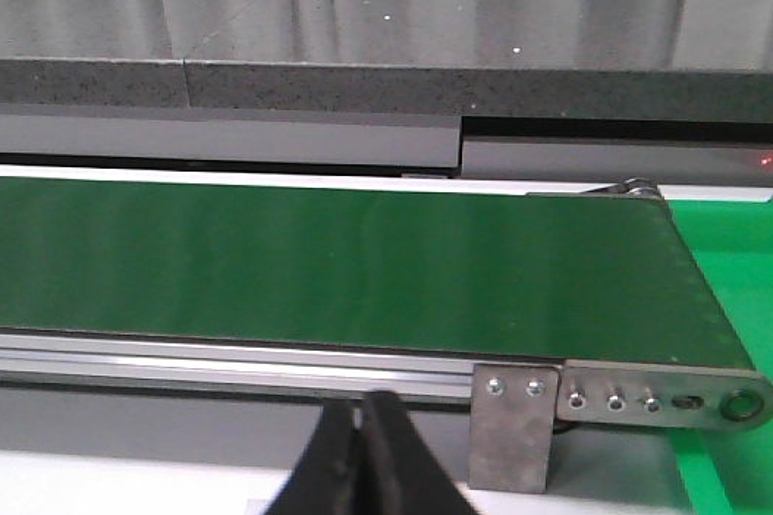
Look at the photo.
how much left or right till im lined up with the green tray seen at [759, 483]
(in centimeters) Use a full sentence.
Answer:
For the fingers to line up with the green tray seen at [759, 483], the hand should shift 17.2 cm to the right.
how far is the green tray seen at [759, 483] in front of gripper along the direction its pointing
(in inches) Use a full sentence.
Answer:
The axial distance from the jaws to the green tray seen at [759, 483] is 6.2 in.
